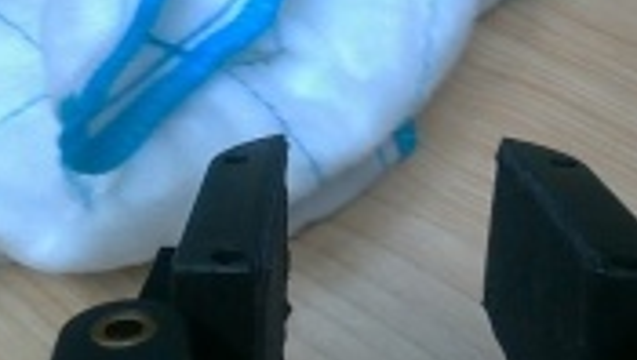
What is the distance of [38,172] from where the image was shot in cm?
16.2

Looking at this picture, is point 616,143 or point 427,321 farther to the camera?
point 616,143

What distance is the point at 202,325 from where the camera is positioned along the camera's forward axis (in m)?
0.075

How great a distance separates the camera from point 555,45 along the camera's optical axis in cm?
22.1

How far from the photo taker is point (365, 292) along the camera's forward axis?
0.177 metres

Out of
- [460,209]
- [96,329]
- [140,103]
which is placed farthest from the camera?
[460,209]

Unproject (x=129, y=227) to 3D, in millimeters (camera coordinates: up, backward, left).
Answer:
(-10, -161, 39)

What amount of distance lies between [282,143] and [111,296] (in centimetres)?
8.4

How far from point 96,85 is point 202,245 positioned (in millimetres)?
86

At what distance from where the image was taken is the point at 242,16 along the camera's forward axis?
170 millimetres

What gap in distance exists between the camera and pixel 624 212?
84 mm

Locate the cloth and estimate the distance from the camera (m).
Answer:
(216,23), 0.169 m

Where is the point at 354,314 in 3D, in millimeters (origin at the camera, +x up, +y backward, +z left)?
(-30, -174, -8)

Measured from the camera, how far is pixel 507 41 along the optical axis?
0.222 metres

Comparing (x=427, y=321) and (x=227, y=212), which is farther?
(x=427, y=321)

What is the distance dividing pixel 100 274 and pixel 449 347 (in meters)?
0.079

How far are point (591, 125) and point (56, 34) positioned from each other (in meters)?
0.133

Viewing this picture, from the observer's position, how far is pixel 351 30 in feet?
0.588
